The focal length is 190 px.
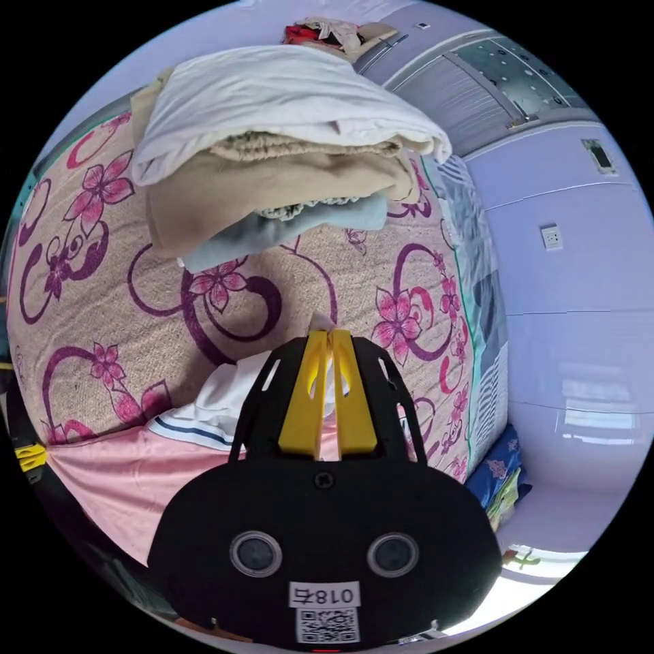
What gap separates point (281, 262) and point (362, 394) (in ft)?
0.707

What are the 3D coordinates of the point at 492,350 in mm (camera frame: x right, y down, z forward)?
(663, 69, 608)

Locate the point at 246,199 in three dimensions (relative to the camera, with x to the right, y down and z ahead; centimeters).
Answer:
(-5.6, -9.0, 10.4)

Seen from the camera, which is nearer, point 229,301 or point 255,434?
point 255,434

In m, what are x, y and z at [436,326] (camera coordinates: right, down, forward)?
(0.240, -0.015, 0.391)

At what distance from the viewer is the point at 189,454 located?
0.181 m

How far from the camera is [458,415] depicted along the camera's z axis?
0.480 metres

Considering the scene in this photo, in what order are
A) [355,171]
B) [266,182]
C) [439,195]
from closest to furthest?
[266,182]
[355,171]
[439,195]

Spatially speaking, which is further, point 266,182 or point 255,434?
point 266,182

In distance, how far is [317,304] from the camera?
0.260 metres

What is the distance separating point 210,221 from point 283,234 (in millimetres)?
80

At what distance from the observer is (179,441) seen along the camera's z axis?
6.75 inches

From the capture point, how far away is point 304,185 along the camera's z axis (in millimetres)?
114

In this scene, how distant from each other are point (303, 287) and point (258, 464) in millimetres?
227

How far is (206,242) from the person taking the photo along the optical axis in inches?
5.59

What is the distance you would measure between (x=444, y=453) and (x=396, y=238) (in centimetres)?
60.6

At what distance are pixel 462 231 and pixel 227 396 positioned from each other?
751mm

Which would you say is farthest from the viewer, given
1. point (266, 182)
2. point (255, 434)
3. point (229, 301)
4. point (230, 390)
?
point (229, 301)

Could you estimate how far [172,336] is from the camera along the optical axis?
17.9 centimetres

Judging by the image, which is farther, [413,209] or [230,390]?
[413,209]

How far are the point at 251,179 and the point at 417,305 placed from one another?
1.144ft

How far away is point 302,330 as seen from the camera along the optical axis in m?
0.252

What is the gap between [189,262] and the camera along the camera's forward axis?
0.144 meters
